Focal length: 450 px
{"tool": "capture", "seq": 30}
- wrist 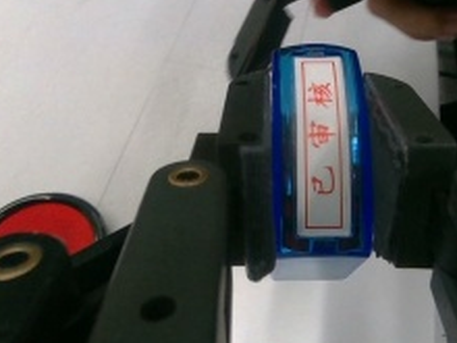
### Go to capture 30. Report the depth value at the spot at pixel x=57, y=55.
336 millimetres

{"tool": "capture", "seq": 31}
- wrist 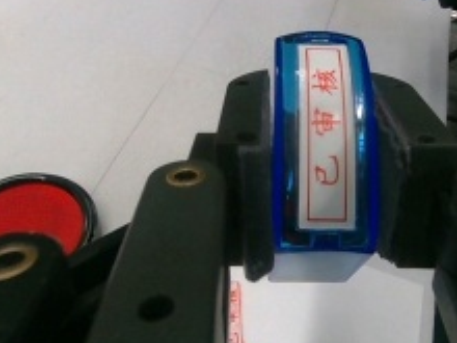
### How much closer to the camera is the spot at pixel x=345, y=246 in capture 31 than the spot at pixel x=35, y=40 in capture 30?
257 millimetres

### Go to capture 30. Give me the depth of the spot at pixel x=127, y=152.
289 millimetres

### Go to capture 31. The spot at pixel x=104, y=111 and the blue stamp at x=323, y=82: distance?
237 millimetres

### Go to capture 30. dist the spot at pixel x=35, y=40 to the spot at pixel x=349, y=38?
235 millimetres

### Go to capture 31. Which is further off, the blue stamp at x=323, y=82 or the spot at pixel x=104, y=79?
the spot at pixel x=104, y=79

